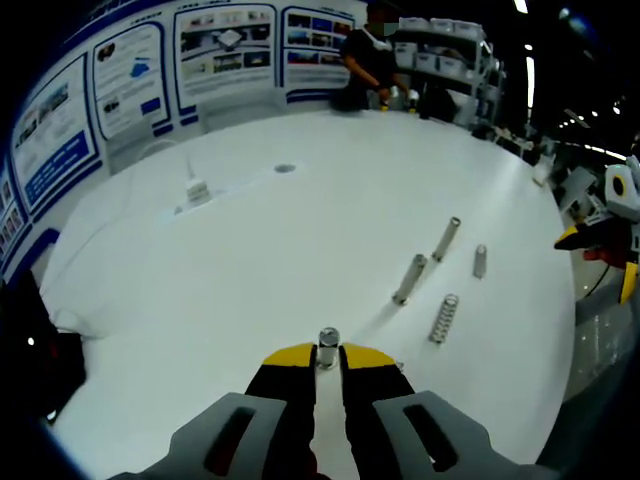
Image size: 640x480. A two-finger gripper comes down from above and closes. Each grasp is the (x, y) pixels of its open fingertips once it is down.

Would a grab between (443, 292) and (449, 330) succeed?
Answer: No

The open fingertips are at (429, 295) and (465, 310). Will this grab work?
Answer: Yes

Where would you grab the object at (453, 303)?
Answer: [[427, 301], [465, 325]]

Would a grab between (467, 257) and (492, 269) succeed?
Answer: Yes

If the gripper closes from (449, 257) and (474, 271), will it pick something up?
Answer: No

